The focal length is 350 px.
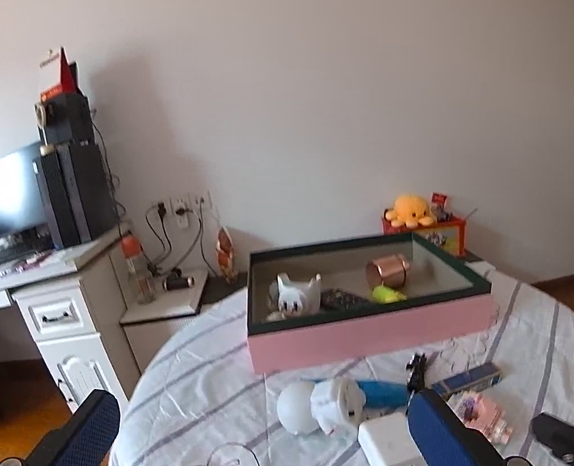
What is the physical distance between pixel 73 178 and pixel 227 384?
1053mm

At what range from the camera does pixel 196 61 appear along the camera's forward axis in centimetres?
131.5

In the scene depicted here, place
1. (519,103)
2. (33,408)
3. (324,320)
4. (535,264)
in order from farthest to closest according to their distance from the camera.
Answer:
(535,264) → (519,103) → (33,408) → (324,320)

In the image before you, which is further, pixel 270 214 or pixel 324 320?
pixel 270 214

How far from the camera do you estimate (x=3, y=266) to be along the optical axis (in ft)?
3.563

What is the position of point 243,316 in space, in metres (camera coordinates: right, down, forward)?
(-0.059, 0.114, 0.466)

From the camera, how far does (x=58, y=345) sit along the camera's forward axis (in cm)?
96.0

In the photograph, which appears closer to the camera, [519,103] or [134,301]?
[134,301]

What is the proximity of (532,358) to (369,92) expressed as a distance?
1.352 m

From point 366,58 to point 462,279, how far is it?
1277 mm

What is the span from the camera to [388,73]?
4.586 feet

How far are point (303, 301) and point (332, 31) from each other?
1.360 m

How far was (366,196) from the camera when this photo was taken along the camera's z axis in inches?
59.61

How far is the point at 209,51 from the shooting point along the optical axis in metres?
1.310

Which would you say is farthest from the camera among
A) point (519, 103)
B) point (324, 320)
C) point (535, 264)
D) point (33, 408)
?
point (535, 264)

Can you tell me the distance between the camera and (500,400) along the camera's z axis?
0.243 meters

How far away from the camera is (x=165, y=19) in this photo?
4.114ft

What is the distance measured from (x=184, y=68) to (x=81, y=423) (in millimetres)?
1500

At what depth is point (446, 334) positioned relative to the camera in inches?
13.80

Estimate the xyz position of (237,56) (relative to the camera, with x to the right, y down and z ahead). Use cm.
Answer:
(-18.9, -75.0, 132.8)

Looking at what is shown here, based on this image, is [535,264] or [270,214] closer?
[270,214]

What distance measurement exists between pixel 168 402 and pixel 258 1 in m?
1.537

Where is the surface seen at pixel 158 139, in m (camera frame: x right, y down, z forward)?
(-0.526, -0.410, 1.371)
